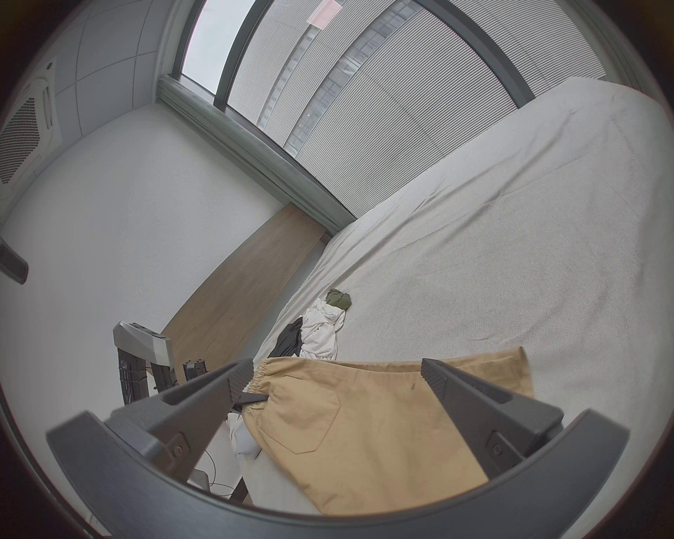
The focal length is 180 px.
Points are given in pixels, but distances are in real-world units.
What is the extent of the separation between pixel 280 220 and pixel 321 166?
507 mm

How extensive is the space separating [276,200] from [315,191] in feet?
1.23

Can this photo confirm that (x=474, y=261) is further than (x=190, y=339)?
No

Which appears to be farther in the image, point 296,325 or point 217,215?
point 217,215

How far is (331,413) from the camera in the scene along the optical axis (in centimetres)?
25.3

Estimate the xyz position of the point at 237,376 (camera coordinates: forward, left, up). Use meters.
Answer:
(0.073, 0.047, -0.050)

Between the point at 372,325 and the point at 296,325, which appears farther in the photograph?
the point at 296,325

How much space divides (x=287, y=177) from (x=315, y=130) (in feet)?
1.28

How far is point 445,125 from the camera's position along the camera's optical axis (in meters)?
0.74

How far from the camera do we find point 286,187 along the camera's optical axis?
4.281 ft

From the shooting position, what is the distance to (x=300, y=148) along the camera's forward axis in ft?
3.91

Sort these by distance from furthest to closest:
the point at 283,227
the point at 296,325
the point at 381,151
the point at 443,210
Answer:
the point at 283,227
the point at 381,151
the point at 296,325
the point at 443,210

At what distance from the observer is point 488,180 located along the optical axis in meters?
0.36

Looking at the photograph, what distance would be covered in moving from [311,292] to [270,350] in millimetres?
339

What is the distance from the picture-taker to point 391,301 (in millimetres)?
395

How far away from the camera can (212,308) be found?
0.88m

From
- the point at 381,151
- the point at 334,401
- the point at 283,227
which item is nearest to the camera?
the point at 334,401

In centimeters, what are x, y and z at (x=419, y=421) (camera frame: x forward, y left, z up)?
(15.8, -9.4, -17.1)

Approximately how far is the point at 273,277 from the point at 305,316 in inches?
24.92

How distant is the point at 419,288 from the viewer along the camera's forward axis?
0.35 meters

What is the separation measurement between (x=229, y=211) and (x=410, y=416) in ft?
4.69

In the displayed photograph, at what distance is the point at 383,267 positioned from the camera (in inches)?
20.77

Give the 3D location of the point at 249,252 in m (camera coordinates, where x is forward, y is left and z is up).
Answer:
(1.109, 0.562, 0.115)
